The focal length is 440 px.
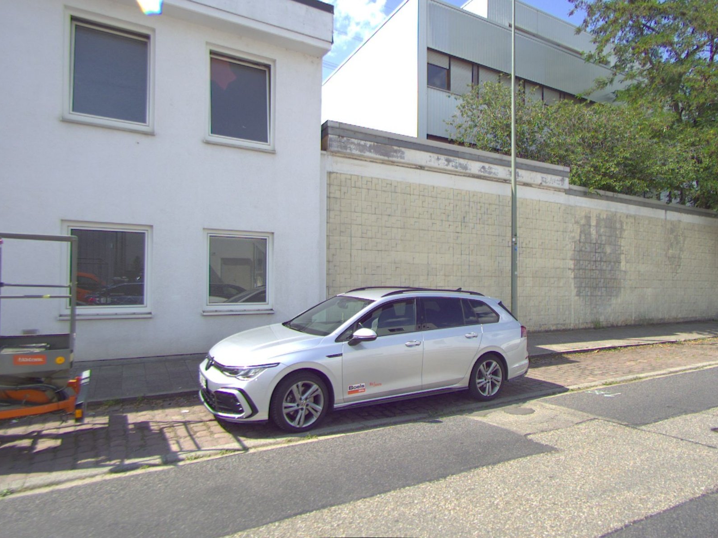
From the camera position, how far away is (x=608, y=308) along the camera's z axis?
1345 centimetres

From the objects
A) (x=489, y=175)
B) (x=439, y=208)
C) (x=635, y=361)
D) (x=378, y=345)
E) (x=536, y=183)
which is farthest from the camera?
(x=536, y=183)

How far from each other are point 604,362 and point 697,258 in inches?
438

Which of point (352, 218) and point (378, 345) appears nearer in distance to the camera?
point (378, 345)

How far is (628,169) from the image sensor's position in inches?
568

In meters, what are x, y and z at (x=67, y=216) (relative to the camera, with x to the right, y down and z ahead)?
(-4.37, -0.76, 6.78)

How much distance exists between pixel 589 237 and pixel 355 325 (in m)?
10.9

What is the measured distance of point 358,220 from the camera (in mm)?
9406

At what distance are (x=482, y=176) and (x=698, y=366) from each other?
5.93 meters

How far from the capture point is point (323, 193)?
9.02m

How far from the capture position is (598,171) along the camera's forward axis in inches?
515

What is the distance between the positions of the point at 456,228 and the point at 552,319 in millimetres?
4161

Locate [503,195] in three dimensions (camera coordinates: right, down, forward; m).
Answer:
(3.77, -1.84, 11.39)

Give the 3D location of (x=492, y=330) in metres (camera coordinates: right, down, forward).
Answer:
(1.85, 0.82, 6.06)

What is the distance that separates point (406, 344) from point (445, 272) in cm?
546

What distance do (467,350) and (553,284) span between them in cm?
778

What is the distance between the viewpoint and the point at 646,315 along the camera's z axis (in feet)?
47.3

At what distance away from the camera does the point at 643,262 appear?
14.4m

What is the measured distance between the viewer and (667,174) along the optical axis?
1309 cm

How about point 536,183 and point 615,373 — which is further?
point 536,183

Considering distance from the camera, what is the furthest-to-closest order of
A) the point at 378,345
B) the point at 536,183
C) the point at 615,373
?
the point at 536,183 → the point at 615,373 → the point at 378,345

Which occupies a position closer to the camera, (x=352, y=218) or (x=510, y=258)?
(x=352, y=218)

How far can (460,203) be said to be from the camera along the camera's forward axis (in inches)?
422
